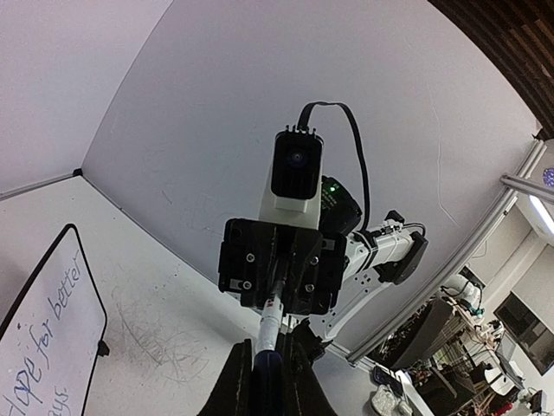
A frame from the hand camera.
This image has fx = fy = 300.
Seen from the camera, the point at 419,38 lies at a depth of 56.7 centimetres.
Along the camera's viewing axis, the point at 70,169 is 75.2 centimetres out.
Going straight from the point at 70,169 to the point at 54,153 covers 12.4 centimetres.
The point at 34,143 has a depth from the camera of 53.9 centimetres.
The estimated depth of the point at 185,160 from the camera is 75.5 centimetres.
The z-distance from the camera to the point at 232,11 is 63.3 centimetres.
